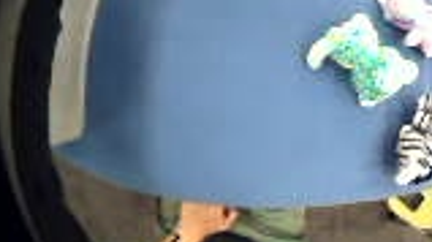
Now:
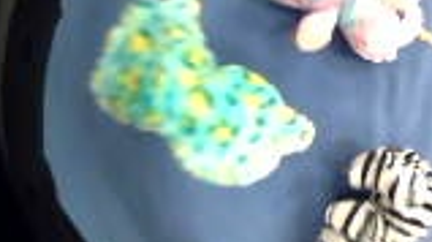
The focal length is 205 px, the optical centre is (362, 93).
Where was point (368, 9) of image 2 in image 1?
[430, 34]
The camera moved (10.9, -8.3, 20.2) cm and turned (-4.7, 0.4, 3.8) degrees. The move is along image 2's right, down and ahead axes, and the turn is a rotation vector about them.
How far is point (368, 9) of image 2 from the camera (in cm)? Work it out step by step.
Same point in image 1: (430, 34)
Lens distortion: too large to triangulate
Depth by eye ≈ 14.4 cm
